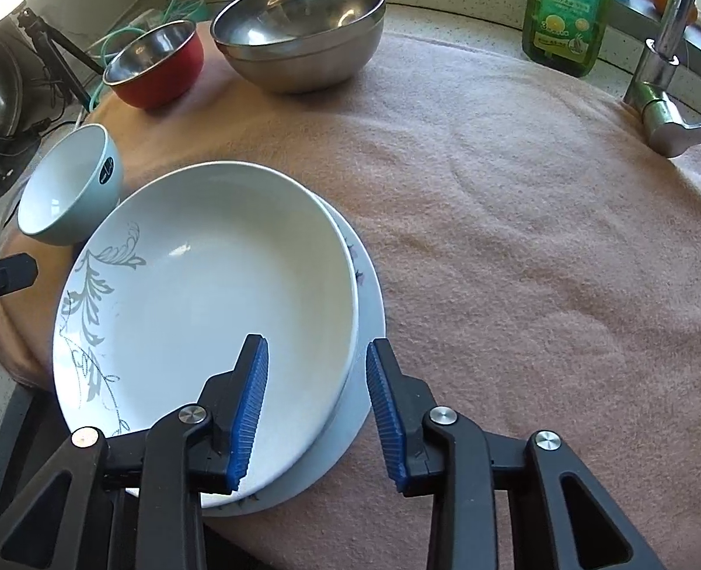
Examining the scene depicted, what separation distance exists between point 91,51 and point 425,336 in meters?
0.61

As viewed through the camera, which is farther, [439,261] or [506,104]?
[506,104]

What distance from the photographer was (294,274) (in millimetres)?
182

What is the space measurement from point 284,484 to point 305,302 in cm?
8.9

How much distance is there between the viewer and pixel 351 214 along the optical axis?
22.3 cm

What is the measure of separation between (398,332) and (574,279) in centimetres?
11.3

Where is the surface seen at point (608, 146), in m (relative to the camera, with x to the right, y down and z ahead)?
(0.209, -0.102, 0.216)

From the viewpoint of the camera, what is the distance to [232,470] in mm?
69

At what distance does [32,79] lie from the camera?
38.3 centimetres

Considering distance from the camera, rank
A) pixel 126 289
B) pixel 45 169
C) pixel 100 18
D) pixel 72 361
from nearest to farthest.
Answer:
pixel 72 361 < pixel 126 289 < pixel 45 169 < pixel 100 18

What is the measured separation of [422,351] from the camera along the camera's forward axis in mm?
186

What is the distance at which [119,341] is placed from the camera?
18.1 cm

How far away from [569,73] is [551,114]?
13.5 cm

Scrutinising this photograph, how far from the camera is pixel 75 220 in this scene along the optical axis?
197mm

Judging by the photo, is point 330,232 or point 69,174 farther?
point 69,174

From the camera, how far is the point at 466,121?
9.33 inches

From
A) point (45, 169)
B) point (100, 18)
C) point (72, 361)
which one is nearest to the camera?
point (72, 361)

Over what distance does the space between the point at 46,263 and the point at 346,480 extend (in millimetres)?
318

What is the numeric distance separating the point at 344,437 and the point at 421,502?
0.197 ft

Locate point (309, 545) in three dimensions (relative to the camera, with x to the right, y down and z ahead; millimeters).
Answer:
(-18, 142, 157)

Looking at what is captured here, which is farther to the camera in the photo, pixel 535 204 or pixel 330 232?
pixel 535 204

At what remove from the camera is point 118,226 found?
0.19 metres

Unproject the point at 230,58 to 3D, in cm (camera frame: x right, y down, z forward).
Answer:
(-8.8, -17.0, 22.1)
